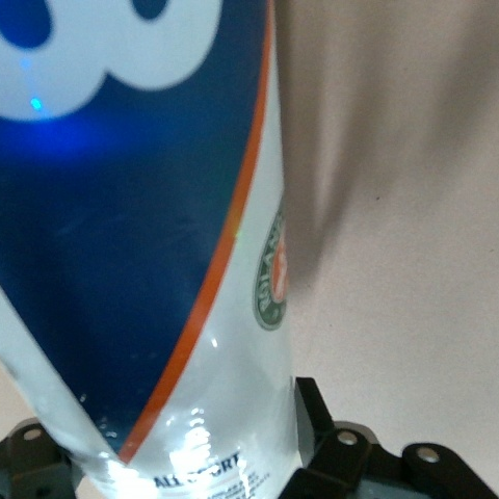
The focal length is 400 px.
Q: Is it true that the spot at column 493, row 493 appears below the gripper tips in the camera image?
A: Yes
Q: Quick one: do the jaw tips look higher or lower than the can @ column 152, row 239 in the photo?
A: Lower
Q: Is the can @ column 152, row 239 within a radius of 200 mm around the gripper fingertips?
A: Yes
